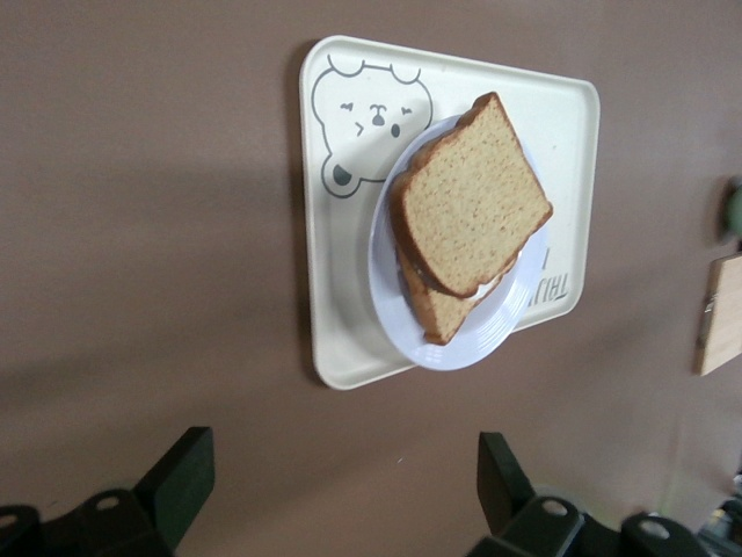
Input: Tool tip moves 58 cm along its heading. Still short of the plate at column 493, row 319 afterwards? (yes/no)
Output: no
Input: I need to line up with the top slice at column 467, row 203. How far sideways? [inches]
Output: 3.1 in right
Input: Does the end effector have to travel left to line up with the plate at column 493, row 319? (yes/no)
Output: no
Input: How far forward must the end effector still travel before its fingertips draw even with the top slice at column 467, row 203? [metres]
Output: 0.180 m
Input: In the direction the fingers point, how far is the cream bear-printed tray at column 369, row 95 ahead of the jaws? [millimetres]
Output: 199 mm
